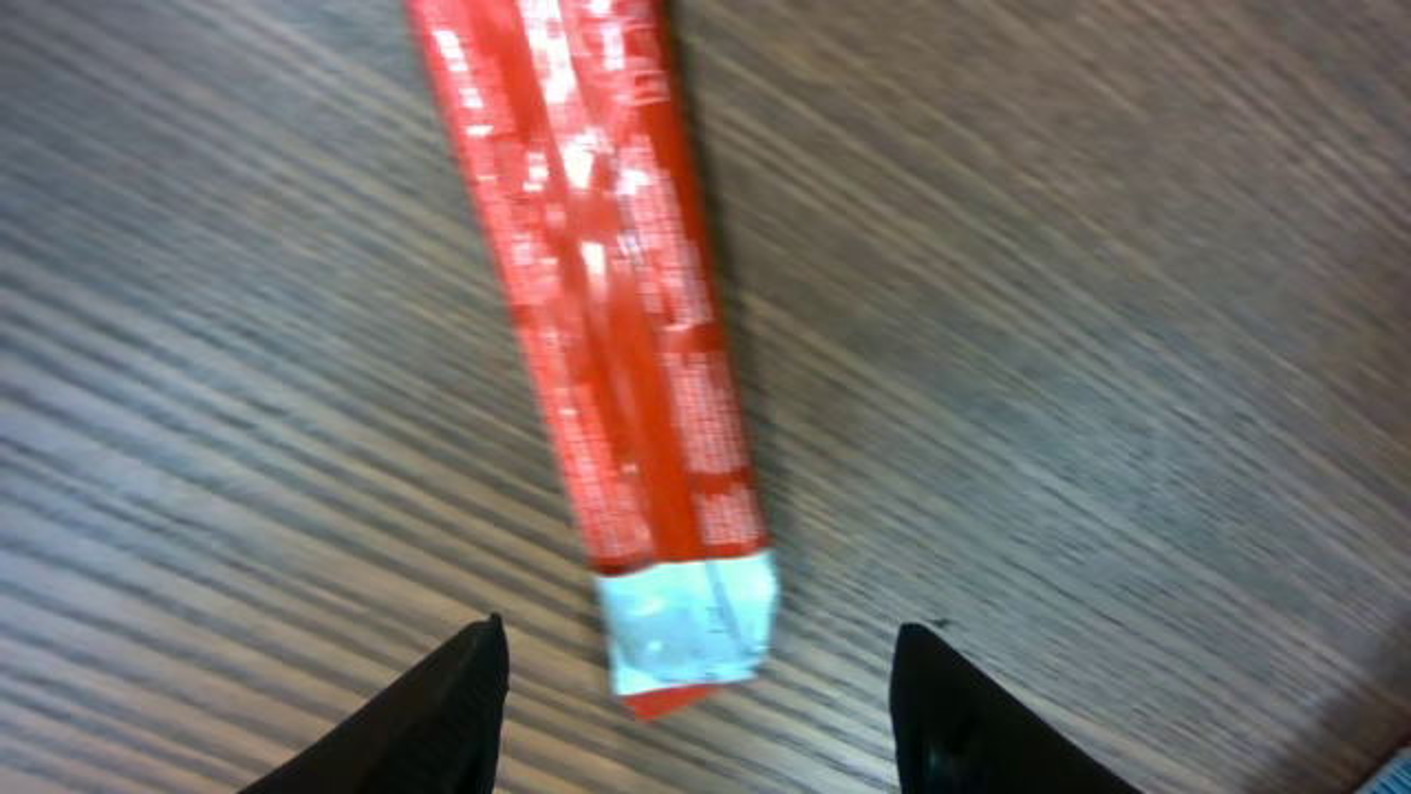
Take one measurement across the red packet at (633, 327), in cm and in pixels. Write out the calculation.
Real size: about 2.6 cm
Edges: (528, 360), (718, 302)
Size in pixels = sqrt((718 - 528)^2 + (360 - 302)^2) = 199 px
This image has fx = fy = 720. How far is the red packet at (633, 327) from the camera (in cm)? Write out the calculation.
Distance = focal length * real size / size in pixels = 720 * 2.6 / 199 = 9.4 cm
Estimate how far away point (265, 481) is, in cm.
11.2
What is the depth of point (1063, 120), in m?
0.098
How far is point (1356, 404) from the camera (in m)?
0.112
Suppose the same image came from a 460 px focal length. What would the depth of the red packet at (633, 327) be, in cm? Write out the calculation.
Distance = focal length * real size / size in pixels = 460 * 2.6 / 199 = 6.0 cm
